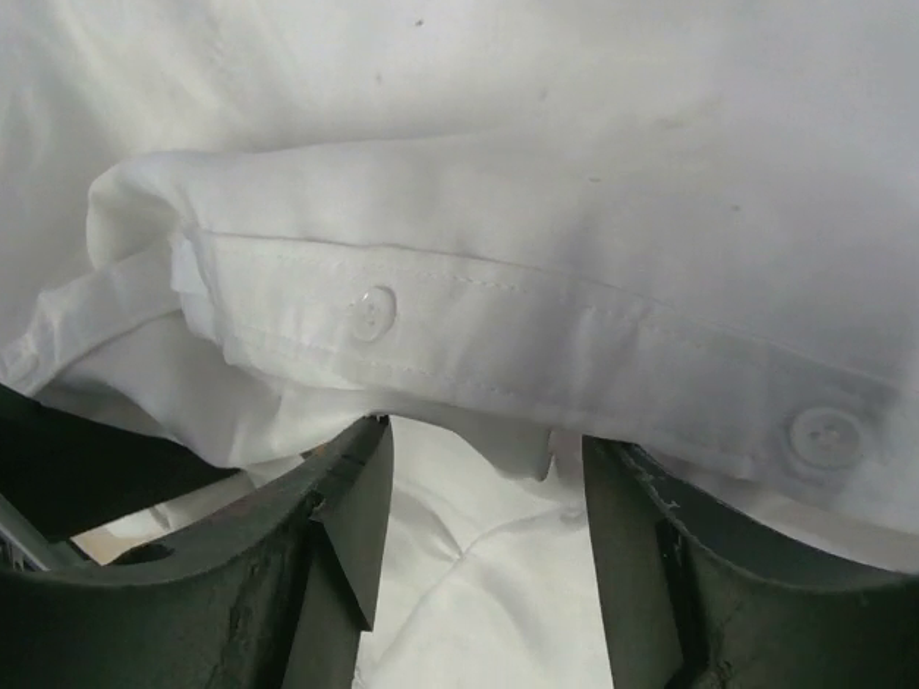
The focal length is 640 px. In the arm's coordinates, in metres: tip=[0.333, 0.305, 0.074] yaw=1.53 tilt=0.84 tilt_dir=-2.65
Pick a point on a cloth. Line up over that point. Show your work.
Cloth: pixel (661, 216)
Spot straight below the gripper: (492, 424)
Gap right in the picture ~ 0.036 m
Gap up in the picture ~ 0.049 m
Picture right, in the arm's axes = (cos(yaw), sin(yaw)) = (cos(1.53), sin(1.53)) = (0.041, 0.999)
Picture up, in the arm's axes = (-sin(yaw), cos(yaw)) = (-0.999, 0.041)
Move = gap right * picture right + gap up * picture up = 0.036 * (0.041, 0.999) + 0.049 * (-0.999, 0.041) = (-0.047, 0.038) m
Target = tip + move = (0.333, 0.305) + (-0.047, 0.038) = (0.286, 0.343) m
Distance to move = sqrt((-0.047)**2 + 0.038**2) = 0.060 m
Lined up before moving (within 0.02 m)? 0.060 >= 0.02, so no
